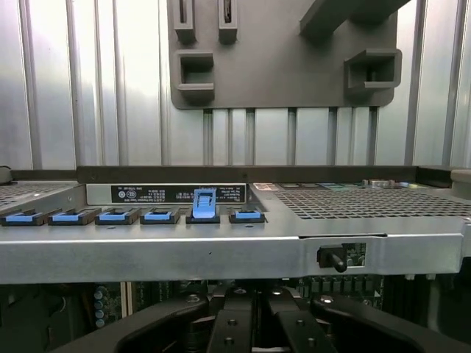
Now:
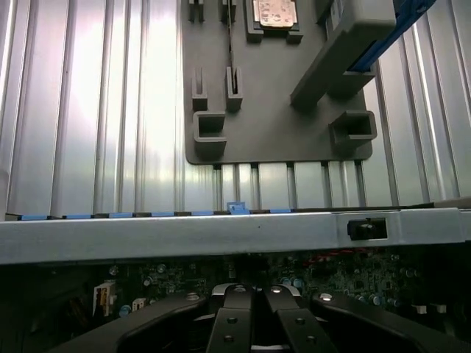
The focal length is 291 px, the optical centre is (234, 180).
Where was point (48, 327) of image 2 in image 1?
[30, 290]
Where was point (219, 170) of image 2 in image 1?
[210, 114]
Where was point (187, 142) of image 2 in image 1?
[171, 80]
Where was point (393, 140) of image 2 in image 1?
[422, 82]
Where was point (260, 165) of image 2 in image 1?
[257, 110]
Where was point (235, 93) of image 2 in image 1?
[227, 21]
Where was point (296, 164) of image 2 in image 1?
[299, 109]
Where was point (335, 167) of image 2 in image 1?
[345, 113]
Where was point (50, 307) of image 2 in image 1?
hidden
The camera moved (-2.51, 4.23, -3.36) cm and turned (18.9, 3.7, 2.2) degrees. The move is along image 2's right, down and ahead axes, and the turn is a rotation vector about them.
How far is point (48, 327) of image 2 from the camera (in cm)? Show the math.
In image 1: (30, 290)
Lens distortion: small
With the camera's turn undone = (30, 290) rotated by (-18.9, -3.7, -2.2) degrees = (-44, 444)
Disparity in y = 444 - 327 = 117 px
Pixels from centre = 444 - 180 = 264 px
Depth = (focal length * move down - pixels from centre * move ahead) / disparity = (291 * 4.23 - 264 * (-3.36)) / 117 = (1230.93 - (-887.04)) / 117 = 2117.97 / 117 = 18.1 cm
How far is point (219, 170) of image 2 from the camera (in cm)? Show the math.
In image 1: (210, 114)
Lens distortion: small
With the camera's turn undone = (210, 114) rotated by (-18.9, -3.7, -2.2) degrees = (191, 212)
Disparity in y = 212 - 170 = 42 px
Pixels from centre = 212 - 180 = 32 px
Depth = (focal length * move down - pixels from centre * move ahead) / disparity = (291 * 4.23 - 32 * (-3.36)) / 42 = (1230.93 - (-107.52)) / 42 = 1338.45 / 42 = 31.9 cm
